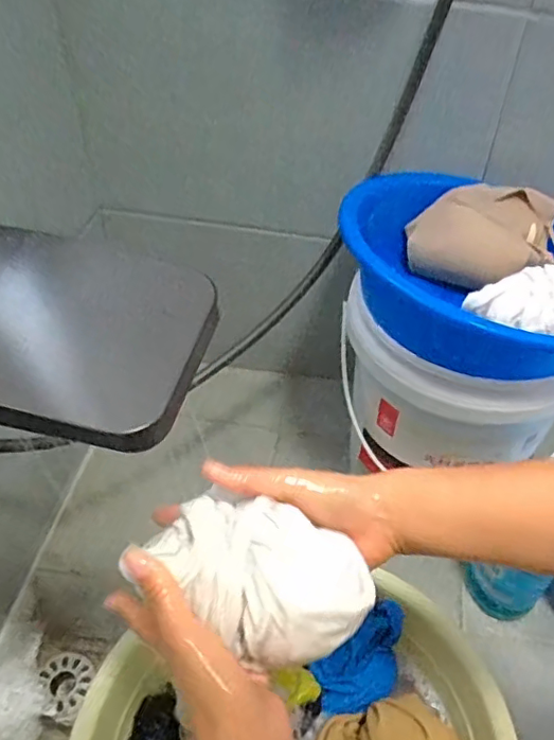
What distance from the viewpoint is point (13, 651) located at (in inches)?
28.89

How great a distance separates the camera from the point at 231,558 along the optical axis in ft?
1.115

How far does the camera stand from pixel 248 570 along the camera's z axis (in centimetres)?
33.5

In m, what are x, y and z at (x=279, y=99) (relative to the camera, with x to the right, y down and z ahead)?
(0.005, -0.319, 0.765)

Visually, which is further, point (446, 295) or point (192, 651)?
point (446, 295)

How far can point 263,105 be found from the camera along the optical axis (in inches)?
30.52

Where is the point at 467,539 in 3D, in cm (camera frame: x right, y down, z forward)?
(11.4, 10.1, 34.9)

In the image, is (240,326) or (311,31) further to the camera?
(240,326)

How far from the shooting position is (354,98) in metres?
0.754

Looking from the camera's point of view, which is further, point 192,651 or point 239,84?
point 239,84

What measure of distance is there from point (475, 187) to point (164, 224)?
420mm

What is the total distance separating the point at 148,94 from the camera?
78.9cm

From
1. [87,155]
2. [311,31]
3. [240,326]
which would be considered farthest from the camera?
[240,326]

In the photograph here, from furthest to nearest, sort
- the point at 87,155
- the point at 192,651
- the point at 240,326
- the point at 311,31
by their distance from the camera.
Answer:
1. the point at 240,326
2. the point at 87,155
3. the point at 311,31
4. the point at 192,651

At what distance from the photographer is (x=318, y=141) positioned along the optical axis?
0.798 meters

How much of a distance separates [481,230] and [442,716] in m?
0.545

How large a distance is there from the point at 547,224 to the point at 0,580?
786 mm

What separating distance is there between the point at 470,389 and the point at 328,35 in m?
0.413

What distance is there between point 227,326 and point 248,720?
28.85 inches

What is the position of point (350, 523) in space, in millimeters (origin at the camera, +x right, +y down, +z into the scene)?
(48, 100, 386)

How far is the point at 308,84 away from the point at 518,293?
34.5cm

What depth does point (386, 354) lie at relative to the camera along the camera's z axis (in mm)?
647

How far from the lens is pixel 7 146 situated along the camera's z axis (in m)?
0.820
